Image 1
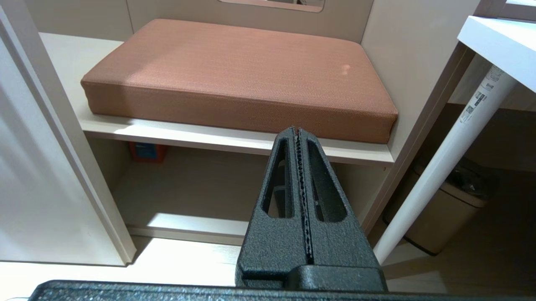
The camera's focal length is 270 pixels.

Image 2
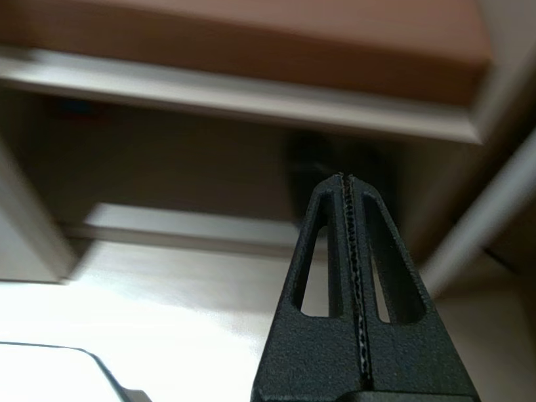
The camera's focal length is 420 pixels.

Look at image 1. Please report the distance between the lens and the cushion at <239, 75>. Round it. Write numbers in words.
sixty-one centimetres
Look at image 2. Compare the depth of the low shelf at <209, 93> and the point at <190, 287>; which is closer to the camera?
the low shelf at <209, 93>
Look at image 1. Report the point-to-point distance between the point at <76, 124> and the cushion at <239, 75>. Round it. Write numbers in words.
thirty-four centimetres
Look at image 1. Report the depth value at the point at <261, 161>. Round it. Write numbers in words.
one hundred two centimetres
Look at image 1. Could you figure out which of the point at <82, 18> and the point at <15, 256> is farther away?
the point at <82, 18>
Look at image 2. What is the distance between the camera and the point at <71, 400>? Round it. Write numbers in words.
fifty-two centimetres
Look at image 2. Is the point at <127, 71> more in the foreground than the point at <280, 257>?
yes
